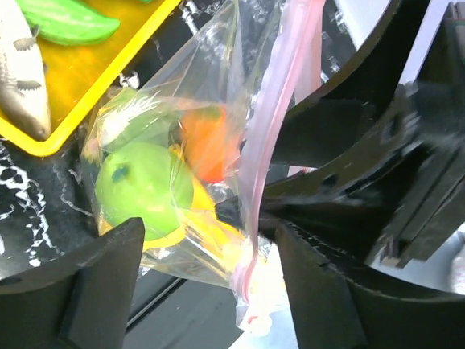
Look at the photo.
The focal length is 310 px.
Prompt: Is the green pod @ (67,22) left or right of the robot hand?
Response: left

Prompt: Is the fingertip distance to the yellow tray @ (81,72) shorter than 600 millimetres? Write 1 for yes and 0 for no.
Response: 1

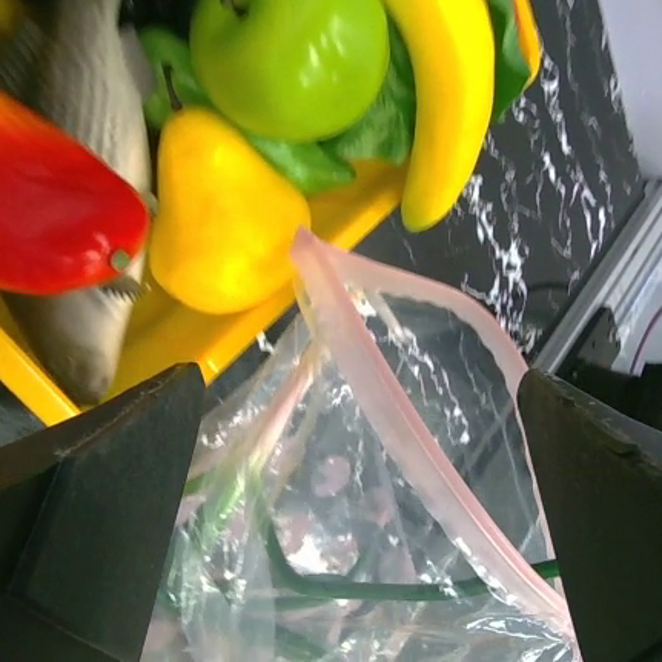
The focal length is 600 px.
Prompt: Is the grey fish-like toy @ (69,69) left or right of the robot hand?
Response: left

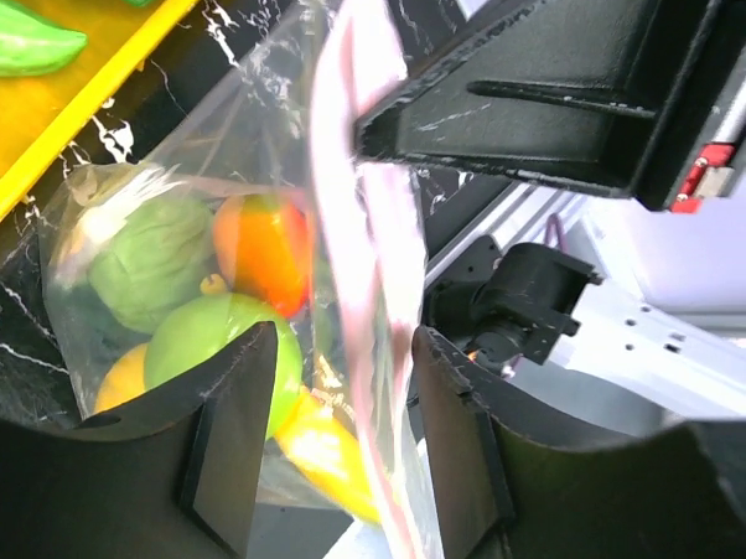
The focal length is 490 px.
Prompt: Is the yellow tray @ (15,124) left or right of the robot hand?
Response: left

